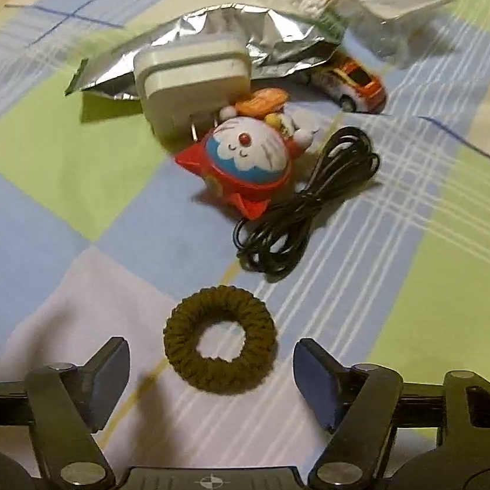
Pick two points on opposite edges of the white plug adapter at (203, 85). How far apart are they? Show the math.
Actual span: about 6.0 cm
Edge pixels: (140, 100), (251, 74)
Span in pixels = sqrt((251 - 140)^2 + (100 - 74)^2) = 114 px
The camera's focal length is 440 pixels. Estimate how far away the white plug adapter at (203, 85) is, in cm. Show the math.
Distance from the camera = focal length * actual span / span in pixels = 440 * 6.0 / 114 = 23.2 cm
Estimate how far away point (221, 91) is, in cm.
22.2
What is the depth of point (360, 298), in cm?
19.8
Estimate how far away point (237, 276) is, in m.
0.211
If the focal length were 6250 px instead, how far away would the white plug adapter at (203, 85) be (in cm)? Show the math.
Distance from the camera = focal length * actual span / span in pixels = 6250 * 6.0 / 114 = 328.9 cm
